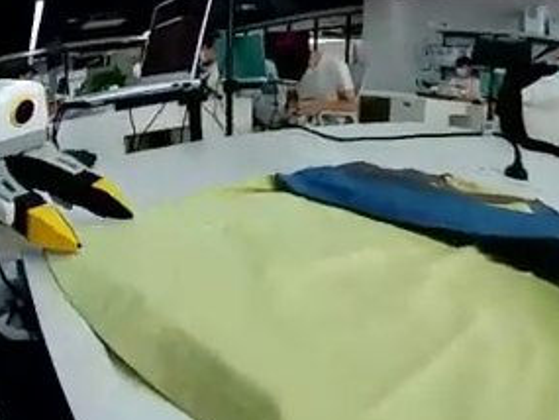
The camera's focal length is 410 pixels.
For this image, is pixel (442, 134) less than 40 centimeters away from the camera? Return JSON. Answer: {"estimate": false}
Need the closer of pixel (530, 375) and pixel (146, 203) to the camera. Return JSON. Answer: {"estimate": "pixel (530, 375)"}
I need to know if pixel (291, 144) is closer than 100 centimeters to the camera. Return JSON. Answer: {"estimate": true}
